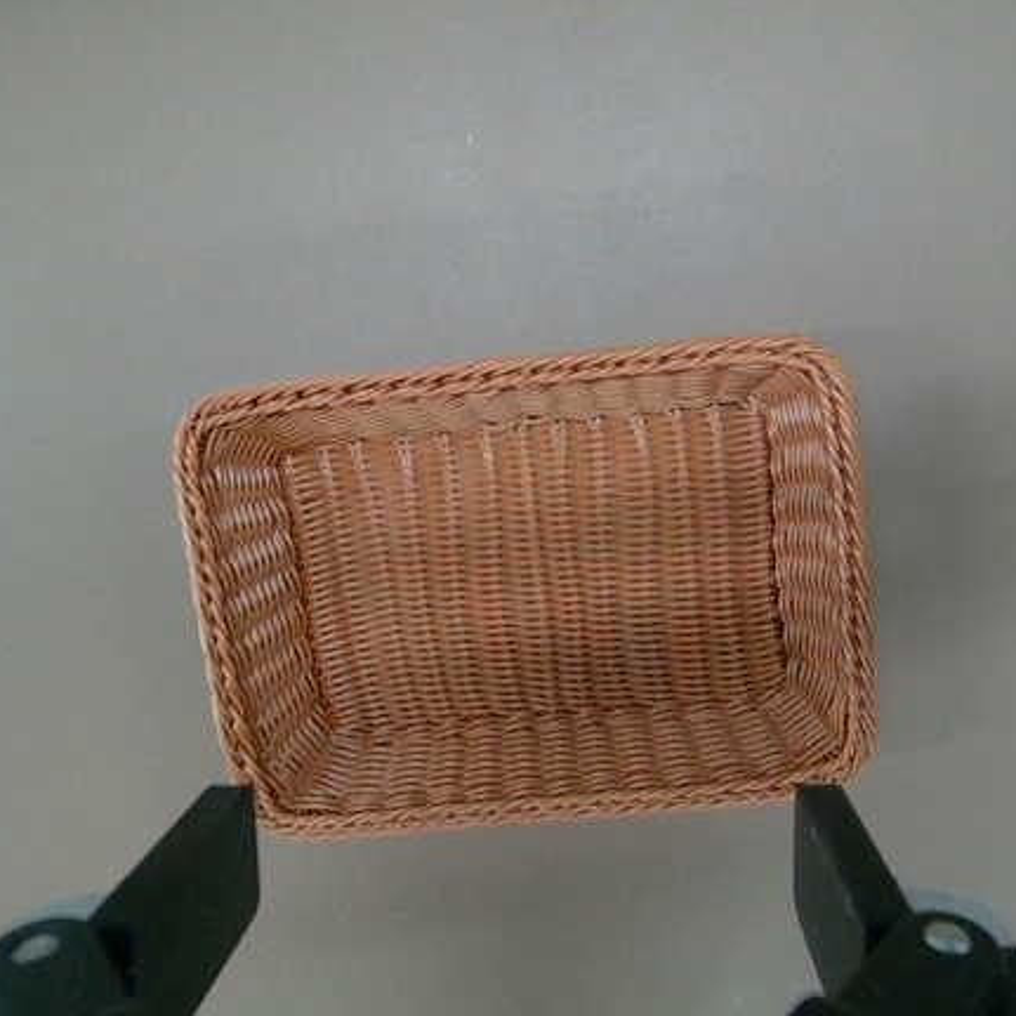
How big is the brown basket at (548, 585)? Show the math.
True size ≈ 33.8 cm
Edges: (201, 621), (863, 558)
Size in pixels = √((863 − 201)² + (621 − 558)²) = 665 px
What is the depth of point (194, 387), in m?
0.519
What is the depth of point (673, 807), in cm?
47.5
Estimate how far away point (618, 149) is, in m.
0.497
